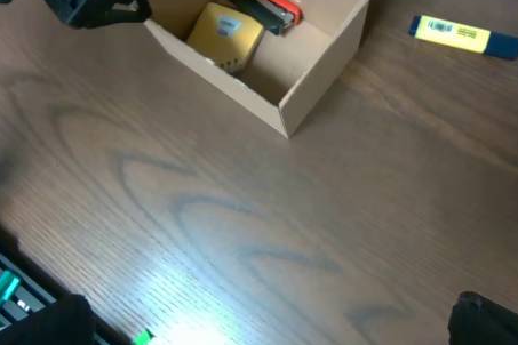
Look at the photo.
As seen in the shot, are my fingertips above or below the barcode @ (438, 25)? Below.
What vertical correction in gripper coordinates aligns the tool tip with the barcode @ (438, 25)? Up by 0.065 metres.
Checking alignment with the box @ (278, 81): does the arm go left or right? Right.
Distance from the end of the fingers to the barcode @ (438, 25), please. Around 0.426 metres.
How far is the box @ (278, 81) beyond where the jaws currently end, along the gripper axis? Around 0.379 metres.
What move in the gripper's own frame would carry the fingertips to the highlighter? Right by 0.240 metres, up by 0.049 metres, forward by 0.358 metres.
